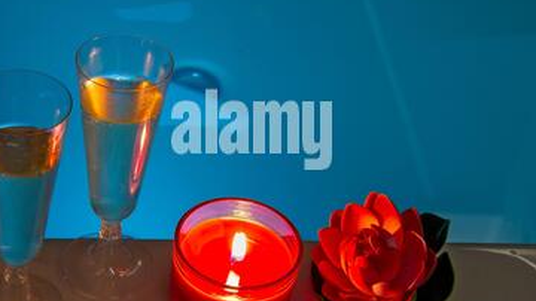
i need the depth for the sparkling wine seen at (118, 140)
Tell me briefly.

34.7 inches.

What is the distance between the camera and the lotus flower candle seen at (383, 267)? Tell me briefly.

Approximately 35.5 inches.

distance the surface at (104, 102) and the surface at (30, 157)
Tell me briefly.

About 2.3 inches apart.

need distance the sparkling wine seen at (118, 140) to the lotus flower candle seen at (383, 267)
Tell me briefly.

About 6.9 inches, straight-line.

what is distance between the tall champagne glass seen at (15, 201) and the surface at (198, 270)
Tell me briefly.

Looks like 4.6 inches.

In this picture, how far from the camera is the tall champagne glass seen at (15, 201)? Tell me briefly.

Somewhere near 33.4 inches.

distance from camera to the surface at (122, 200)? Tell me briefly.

Maybe 36.0 inches.

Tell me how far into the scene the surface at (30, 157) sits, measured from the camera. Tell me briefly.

33.0 inches.

